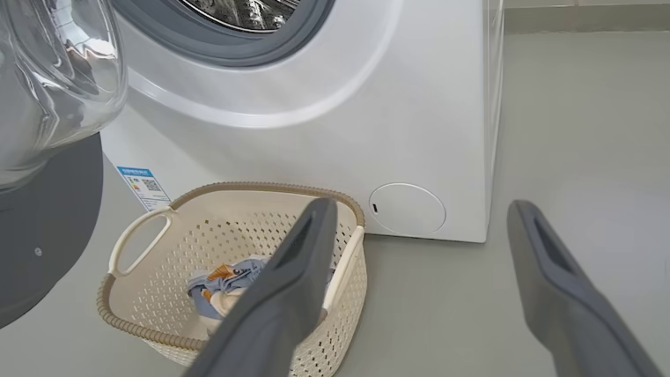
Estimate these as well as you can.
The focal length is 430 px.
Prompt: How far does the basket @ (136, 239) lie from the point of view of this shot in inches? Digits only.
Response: 22.6

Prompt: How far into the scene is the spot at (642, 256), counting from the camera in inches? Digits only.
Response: 20.4

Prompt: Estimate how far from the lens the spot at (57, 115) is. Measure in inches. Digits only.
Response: 12.7

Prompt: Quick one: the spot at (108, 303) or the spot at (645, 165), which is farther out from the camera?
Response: spot at (645, 165)

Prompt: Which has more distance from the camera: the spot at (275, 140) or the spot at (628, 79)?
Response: spot at (628, 79)

